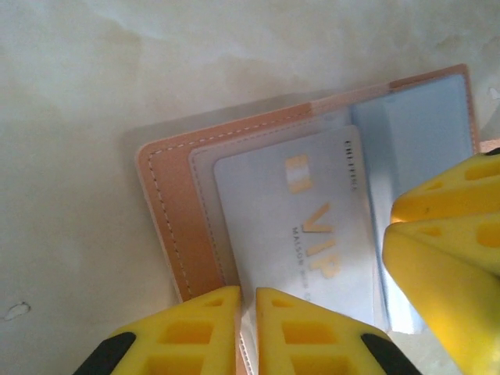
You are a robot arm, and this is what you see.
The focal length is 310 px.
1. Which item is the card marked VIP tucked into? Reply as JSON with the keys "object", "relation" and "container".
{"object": "VIP card", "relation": "in", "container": "brown card holder"}
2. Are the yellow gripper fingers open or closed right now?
The gripper is open.
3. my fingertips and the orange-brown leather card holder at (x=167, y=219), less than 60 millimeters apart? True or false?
true
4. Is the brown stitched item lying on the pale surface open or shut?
It is lying open.
